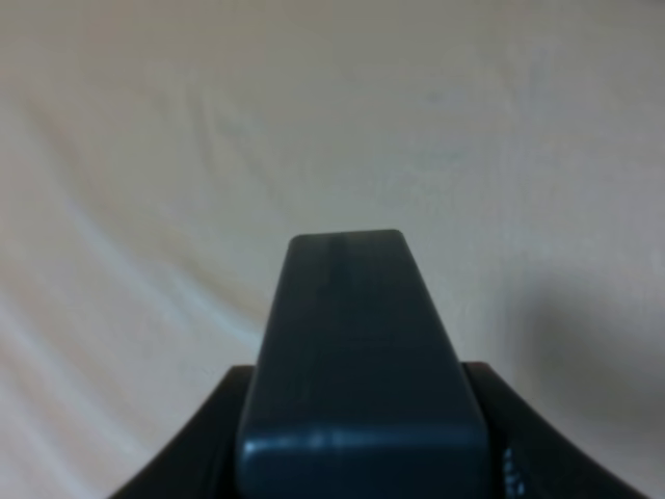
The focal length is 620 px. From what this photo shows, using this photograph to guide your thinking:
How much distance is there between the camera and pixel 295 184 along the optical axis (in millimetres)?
372

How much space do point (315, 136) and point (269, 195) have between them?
44mm

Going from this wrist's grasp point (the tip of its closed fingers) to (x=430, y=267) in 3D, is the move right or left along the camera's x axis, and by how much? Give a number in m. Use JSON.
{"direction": "right", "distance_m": 0.056}

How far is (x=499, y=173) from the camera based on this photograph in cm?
38.0

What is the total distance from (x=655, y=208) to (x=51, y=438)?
1.263 feet

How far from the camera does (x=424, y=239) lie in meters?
0.378

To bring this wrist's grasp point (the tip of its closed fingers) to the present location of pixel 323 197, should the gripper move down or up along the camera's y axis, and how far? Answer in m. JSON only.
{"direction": "up", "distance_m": 0.064}

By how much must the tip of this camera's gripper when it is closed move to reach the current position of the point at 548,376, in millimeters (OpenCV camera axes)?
(128, 44, 264)

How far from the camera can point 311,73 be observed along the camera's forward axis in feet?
1.216

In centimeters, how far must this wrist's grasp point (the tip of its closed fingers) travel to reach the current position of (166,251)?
27.0

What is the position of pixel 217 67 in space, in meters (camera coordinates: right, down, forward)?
(-0.065, -0.109, 0.367)

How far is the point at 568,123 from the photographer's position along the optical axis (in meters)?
0.382

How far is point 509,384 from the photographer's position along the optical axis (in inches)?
4.41

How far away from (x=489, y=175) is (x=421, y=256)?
0.210 ft

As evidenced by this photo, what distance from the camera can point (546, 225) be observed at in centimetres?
38.2

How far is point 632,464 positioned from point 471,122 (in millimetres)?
317

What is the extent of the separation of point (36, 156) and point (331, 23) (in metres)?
0.187

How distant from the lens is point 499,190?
38.0 centimetres

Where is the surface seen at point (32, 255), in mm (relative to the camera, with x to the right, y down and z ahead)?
(-171, 1, 364)

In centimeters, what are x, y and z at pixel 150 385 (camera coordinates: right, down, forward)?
(-10.5, 7.7, 36.9)

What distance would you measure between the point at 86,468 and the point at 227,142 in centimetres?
20.5

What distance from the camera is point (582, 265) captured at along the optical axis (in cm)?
38.4
